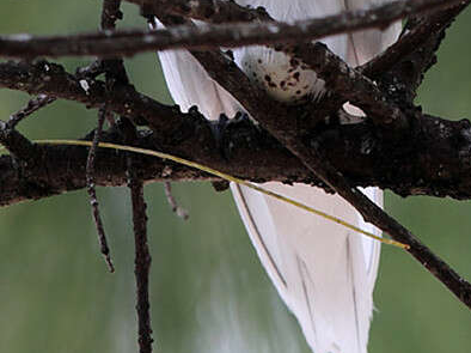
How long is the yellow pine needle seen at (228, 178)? 12.0 centimeters
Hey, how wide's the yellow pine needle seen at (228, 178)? 0.1 centimeters
